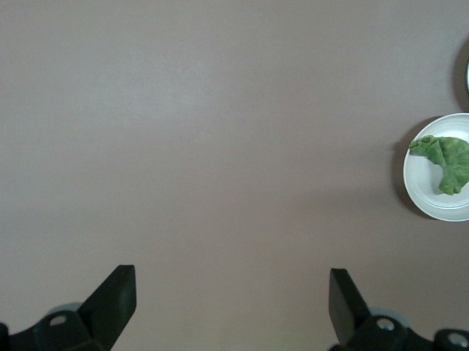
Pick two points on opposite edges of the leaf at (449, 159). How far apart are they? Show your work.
Actual size ≈ 11.1 cm
Endpoints: (431, 135), (467, 182)
Apparent size = √((467 − 431)² + (182 − 135)²) = 59 px
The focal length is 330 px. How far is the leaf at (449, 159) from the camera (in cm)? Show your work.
Depth = focal length × actual size / apparent size = 330 × 11.1 / 59 = 62.1 cm
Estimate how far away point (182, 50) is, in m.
0.607
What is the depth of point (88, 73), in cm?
62.0
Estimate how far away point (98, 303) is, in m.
0.120
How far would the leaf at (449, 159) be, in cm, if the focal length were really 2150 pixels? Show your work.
Depth = focal length × actual size / apparent size = 2150 × 11.1 / 59 = 404.5 cm
